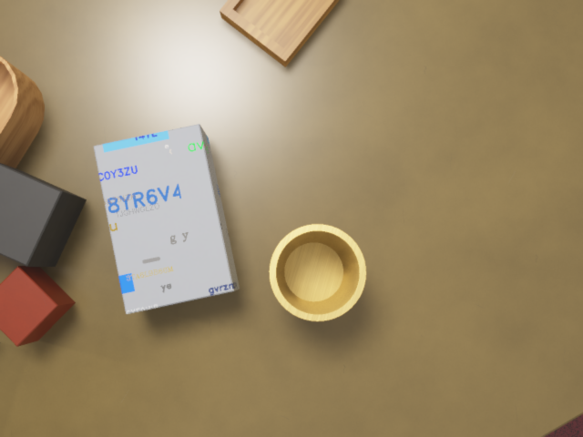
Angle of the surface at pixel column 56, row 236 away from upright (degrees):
0
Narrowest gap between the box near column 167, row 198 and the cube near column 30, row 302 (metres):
0.048
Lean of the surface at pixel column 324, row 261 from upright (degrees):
90
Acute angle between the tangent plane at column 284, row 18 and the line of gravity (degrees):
90
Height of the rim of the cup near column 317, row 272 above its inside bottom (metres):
0.069
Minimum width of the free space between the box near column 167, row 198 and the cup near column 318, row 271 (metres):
0.027
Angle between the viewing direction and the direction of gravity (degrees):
4
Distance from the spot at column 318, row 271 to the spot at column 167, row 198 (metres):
0.125
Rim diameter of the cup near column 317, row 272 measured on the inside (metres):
0.054
